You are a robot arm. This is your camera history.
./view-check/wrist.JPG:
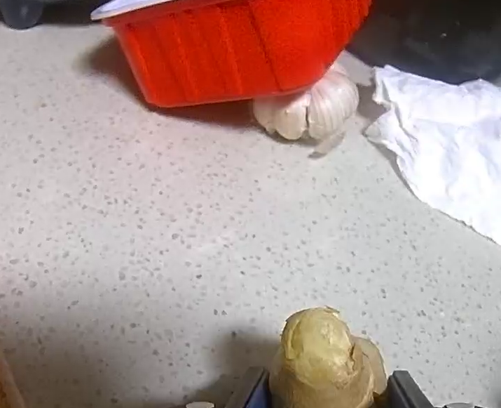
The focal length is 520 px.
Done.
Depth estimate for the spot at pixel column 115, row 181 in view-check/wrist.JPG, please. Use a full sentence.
The image puts the spot at pixel column 115, row 181 in view-check/wrist.JPG at a depth of 220 mm.
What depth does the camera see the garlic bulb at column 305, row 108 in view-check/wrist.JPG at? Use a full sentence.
Seen from the camera, the garlic bulb at column 305, row 108 in view-check/wrist.JPG lies at a depth of 249 mm.
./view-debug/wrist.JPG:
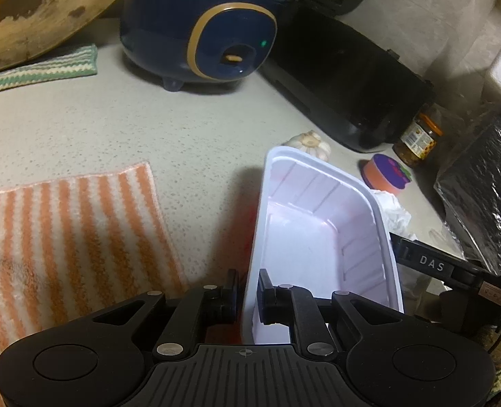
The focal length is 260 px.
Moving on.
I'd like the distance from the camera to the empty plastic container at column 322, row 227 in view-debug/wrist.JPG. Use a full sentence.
The empty plastic container at column 322, row 227 in view-debug/wrist.JPG appears at a camera distance of 234 mm.
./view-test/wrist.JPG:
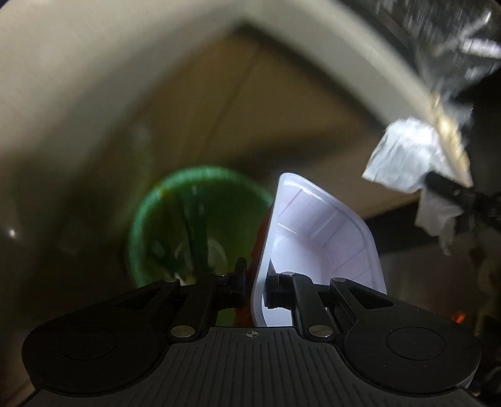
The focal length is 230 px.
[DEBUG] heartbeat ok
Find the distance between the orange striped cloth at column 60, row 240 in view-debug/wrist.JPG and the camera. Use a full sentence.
The camera sees the orange striped cloth at column 60, row 240 in view-debug/wrist.JPG at a depth of 133 mm.
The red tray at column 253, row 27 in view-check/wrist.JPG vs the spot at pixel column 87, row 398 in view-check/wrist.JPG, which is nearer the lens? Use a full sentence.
Between the spot at pixel column 87, row 398 in view-check/wrist.JPG and the red tray at column 253, row 27 in view-check/wrist.JPG, the nearer to the camera turns out to be the spot at pixel column 87, row 398 in view-check/wrist.JPG.
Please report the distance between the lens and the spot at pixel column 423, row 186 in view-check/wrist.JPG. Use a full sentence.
From where the picture was taken, the spot at pixel column 423, row 186 in view-check/wrist.JPG is about 274 mm away.
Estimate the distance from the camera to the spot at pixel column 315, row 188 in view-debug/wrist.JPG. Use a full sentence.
The z-distance from the camera to the spot at pixel column 315, row 188 in view-debug/wrist.JPG is 220 mm.
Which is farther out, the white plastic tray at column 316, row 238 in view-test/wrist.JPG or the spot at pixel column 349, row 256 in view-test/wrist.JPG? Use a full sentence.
Of the white plastic tray at column 316, row 238 in view-test/wrist.JPG and the spot at pixel column 349, row 256 in view-test/wrist.JPG, the more distant from the viewpoint is the white plastic tray at column 316, row 238 in view-test/wrist.JPG.
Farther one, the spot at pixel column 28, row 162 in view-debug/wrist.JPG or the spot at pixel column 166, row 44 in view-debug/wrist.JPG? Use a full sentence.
Depth comparison of the spot at pixel column 28, row 162 in view-debug/wrist.JPG and the spot at pixel column 166, row 44 in view-debug/wrist.JPG: the farther is the spot at pixel column 166, row 44 in view-debug/wrist.JPG.
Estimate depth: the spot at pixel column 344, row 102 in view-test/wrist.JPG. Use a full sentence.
The spot at pixel column 344, row 102 in view-test/wrist.JPG appears at a camera distance of 283 mm.
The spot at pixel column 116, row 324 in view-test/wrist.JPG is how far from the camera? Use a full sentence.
Seen from the camera, the spot at pixel column 116, row 324 in view-test/wrist.JPG lies at a depth of 57 mm.
